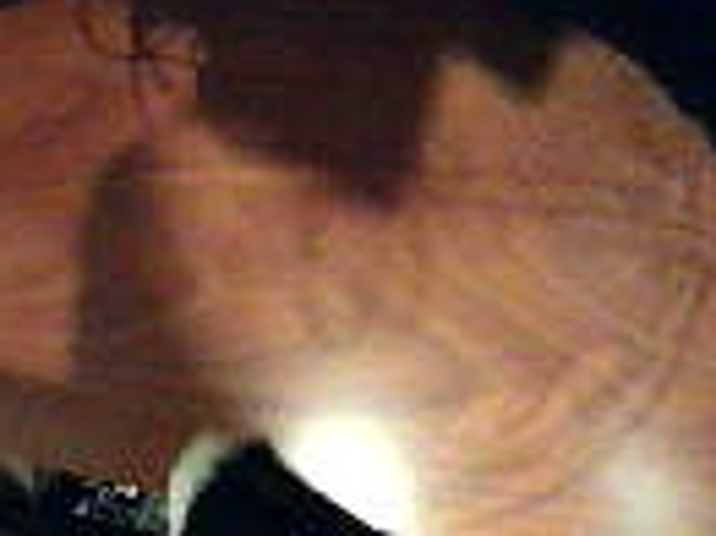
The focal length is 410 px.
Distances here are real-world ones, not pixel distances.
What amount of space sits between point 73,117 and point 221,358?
3.83 inches

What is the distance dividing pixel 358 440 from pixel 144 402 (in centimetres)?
7.7

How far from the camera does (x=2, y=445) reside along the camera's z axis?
12.4 centimetres

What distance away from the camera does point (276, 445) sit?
0.443ft

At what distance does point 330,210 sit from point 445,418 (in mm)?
75

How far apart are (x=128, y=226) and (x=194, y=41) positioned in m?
0.064

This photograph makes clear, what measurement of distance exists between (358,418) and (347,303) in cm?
3.8

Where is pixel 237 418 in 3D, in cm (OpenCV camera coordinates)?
(-3.9, 5.1, 13.3)

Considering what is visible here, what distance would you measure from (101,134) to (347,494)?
15.1cm

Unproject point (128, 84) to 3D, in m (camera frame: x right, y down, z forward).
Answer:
(-0.066, -0.064, 0.120)

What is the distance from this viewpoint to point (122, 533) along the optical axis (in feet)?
0.724

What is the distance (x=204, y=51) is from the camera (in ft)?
0.402

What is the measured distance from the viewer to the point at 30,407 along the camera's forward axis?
0.407 feet

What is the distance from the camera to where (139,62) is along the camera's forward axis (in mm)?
120

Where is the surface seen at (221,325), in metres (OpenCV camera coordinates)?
(-0.043, 0.018, 0.130)

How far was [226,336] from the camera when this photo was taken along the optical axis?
0.427 ft

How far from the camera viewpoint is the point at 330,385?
0.135 metres

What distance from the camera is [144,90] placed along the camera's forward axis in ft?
0.397
